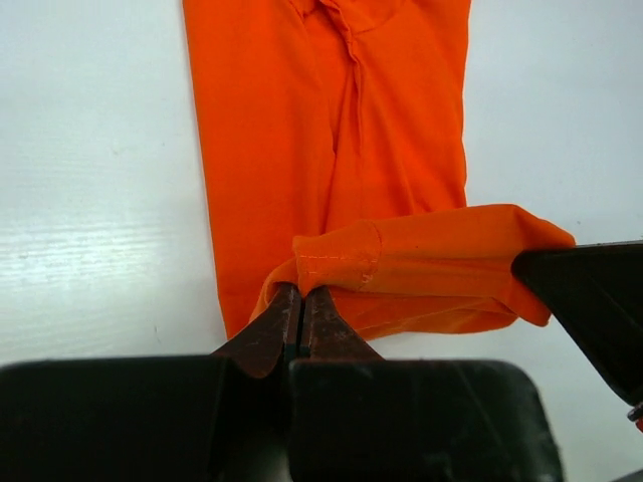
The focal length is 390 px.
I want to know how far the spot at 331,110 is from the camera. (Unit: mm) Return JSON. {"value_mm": 290}
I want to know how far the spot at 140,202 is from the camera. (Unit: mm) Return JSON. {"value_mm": 241}
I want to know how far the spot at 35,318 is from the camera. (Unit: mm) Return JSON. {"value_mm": 215}
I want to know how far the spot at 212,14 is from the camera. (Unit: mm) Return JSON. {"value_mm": 263}
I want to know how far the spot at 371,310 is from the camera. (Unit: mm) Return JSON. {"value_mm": 175}
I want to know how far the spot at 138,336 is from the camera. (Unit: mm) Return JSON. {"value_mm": 232}
